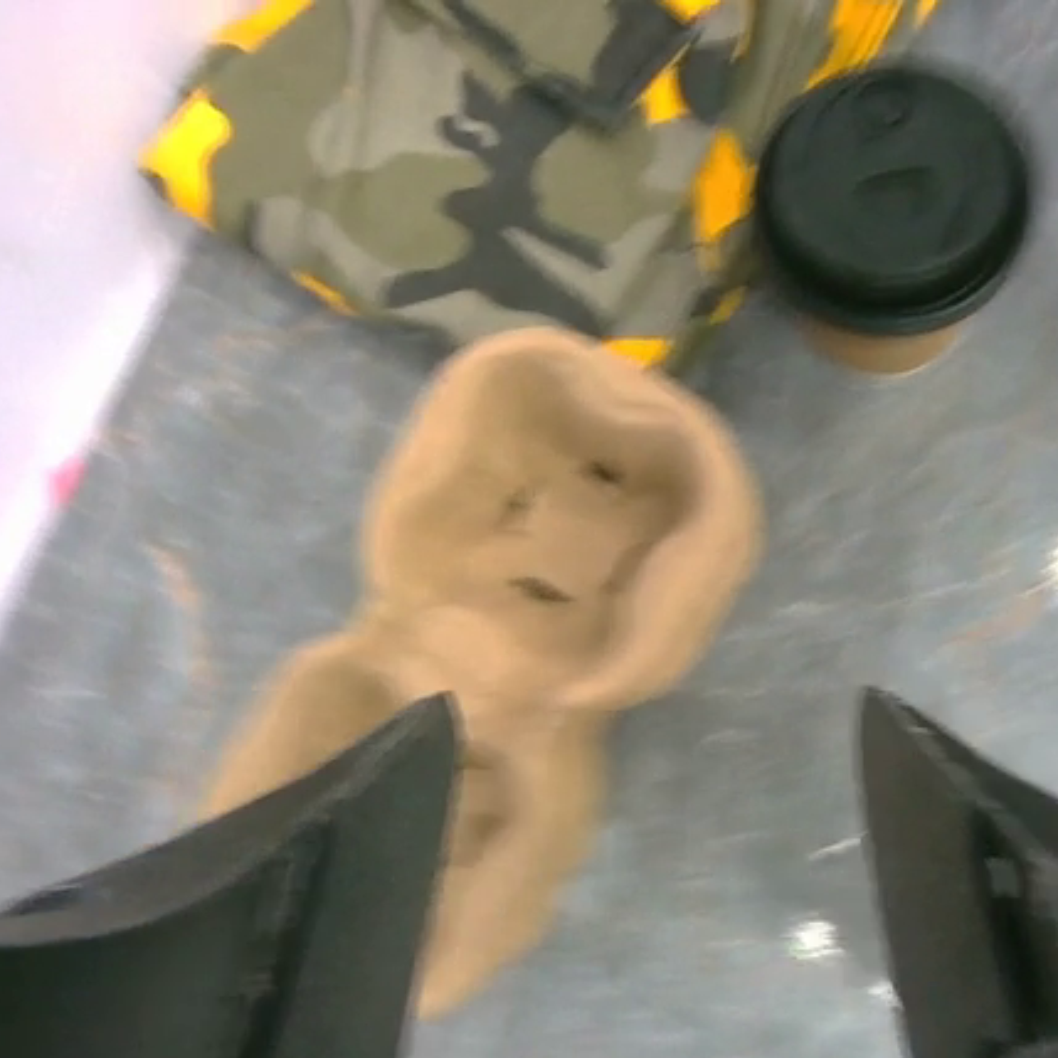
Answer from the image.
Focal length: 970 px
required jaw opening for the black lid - 80 mm
